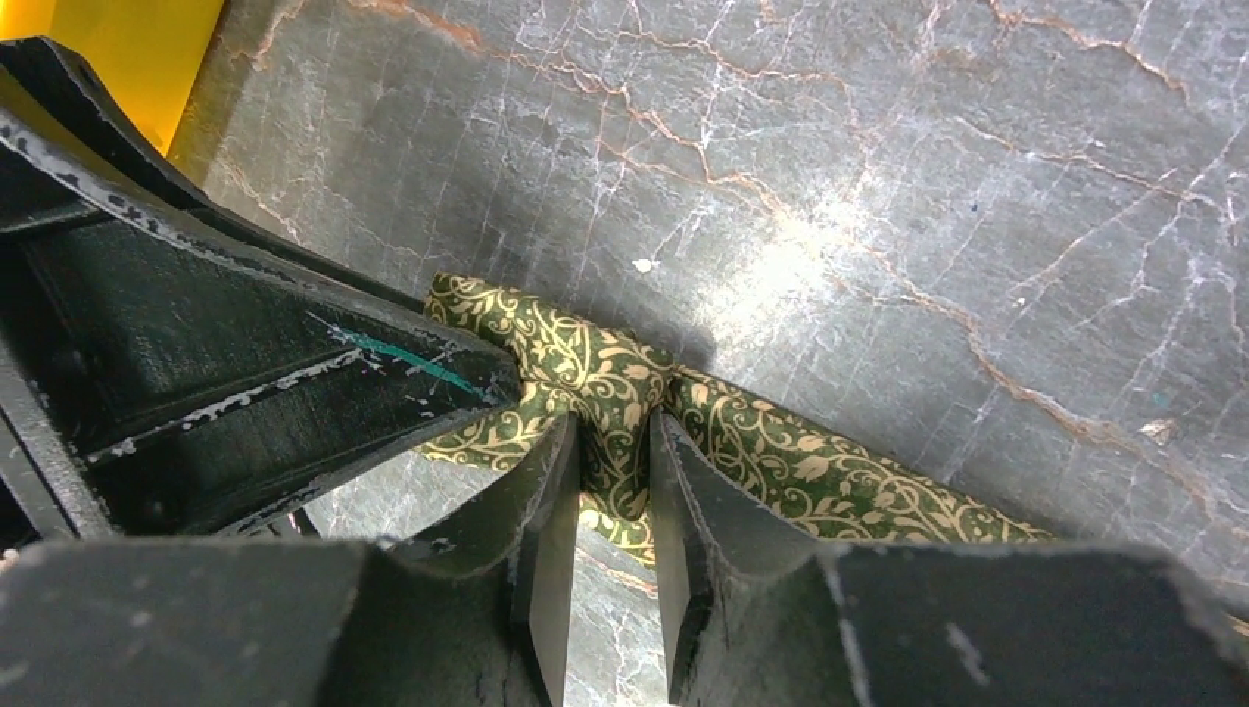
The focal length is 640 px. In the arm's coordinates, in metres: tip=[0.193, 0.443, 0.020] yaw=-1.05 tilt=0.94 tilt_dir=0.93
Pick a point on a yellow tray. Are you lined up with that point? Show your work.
Yellow tray: pixel (140, 37)
Going straight down, the gripper lands at: (614, 427)
Gap right in the picture: about -0.179 m
Gap up in the picture: about 0.121 m
Picture right, in the arm's axes = (cos(yaw), sin(yaw)) = (cos(-1.05), sin(-1.05)) = (0.498, -0.867)
Picture up, in the arm's axes = (-sin(yaw), cos(yaw)) = (0.867, 0.498)
Move = gap right * picture right + gap up * picture up = -0.179 * (0.498, -0.867) + 0.121 * (0.867, 0.498) = (0.016, 0.215) m
Goal = tip + move = (0.193, 0.443) + (0.016, 0.215) = (0.209, 0.658) m
Distance to move = sqrt(0.016^2 + 0.215^2) = 0.216 m
Lined up (within 0.02 m)? 0.216 >= 0.02, so no
